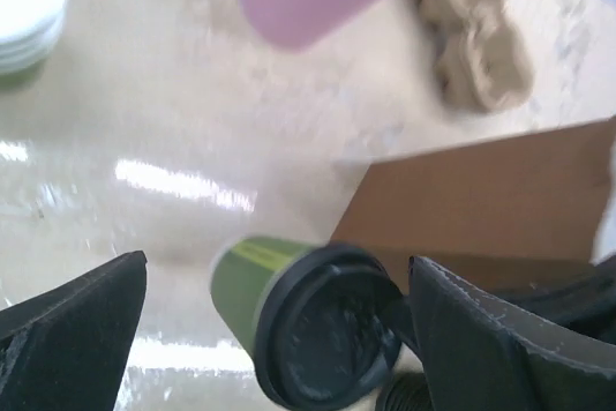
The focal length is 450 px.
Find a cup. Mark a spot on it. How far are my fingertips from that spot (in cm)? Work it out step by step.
Where the fingertips would meet: at (275, 261), depth ≈ 14.8 cm
Cup: at (305, 305), depth ≈ 21.9 cm
Forward = object depth − fingertip depth = 21.9 − 14.8 = 7.1 cm
Right of the fingertips ≈ 1.0 cm
Down from the fingertips ≈ 3.3 cm
Straight-line distance = √(forward² + right² + down²) = √(7.1² + 1.0² + 3.3²) = 7.9 cm
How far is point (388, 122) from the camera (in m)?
0.528
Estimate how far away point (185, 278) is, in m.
0.401
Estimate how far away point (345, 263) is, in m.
0.230
